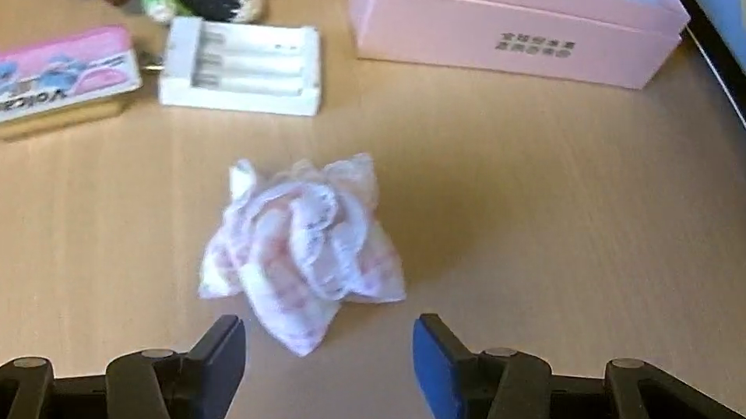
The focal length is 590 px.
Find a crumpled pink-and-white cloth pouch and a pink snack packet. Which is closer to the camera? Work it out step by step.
Crumpled pink-and-white cloth pouch: pixel (302, 248), depth ≈ 19.7 cm
Pink snack packet: pixel (14, 89), depth ≈ 23.4 cm
Compare the depths: 19.7 < 23.4
Answer: crumpled pink-and-white cloth pouch
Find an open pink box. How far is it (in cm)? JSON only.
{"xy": [504, 38], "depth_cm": 29.7}
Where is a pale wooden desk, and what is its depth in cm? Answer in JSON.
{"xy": [520, 202], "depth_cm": 28.1}
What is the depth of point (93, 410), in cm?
8.5
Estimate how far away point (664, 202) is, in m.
0.30
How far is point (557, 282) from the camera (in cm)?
26.1
